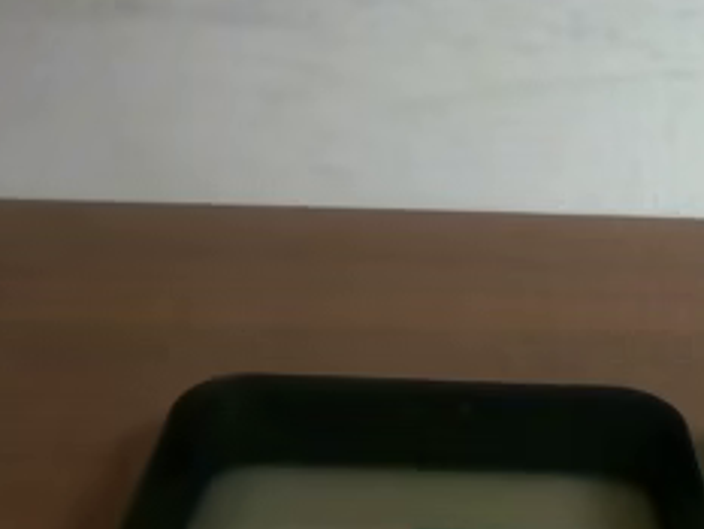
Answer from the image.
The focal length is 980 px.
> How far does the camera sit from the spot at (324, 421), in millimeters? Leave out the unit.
379
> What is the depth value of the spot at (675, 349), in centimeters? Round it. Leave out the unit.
47
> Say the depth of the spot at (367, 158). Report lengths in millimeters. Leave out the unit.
618
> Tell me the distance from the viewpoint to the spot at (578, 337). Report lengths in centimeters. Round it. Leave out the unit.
48
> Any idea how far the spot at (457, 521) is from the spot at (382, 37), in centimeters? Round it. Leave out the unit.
32
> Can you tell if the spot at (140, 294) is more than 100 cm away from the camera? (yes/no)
No.
